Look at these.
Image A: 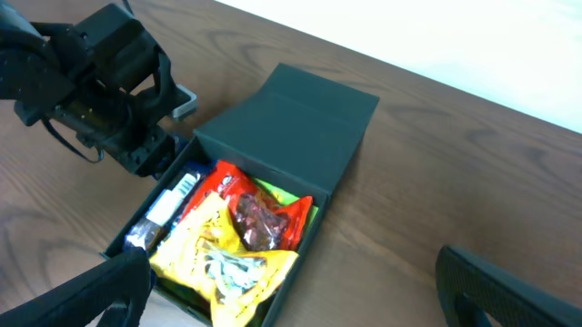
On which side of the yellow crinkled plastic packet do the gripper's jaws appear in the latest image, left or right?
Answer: right
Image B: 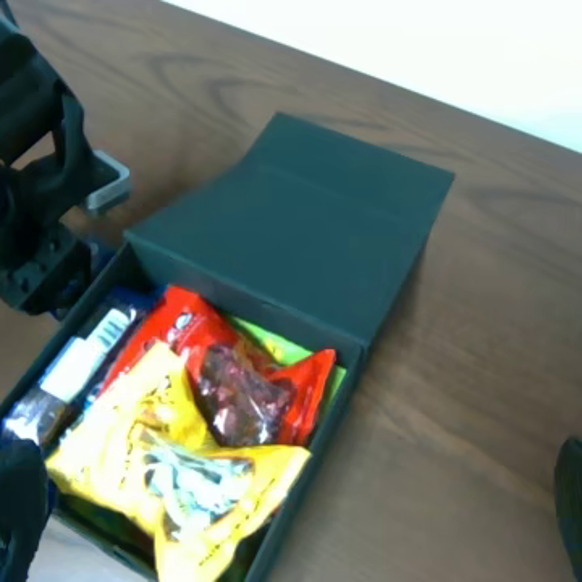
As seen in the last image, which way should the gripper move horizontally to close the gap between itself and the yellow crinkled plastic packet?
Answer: left
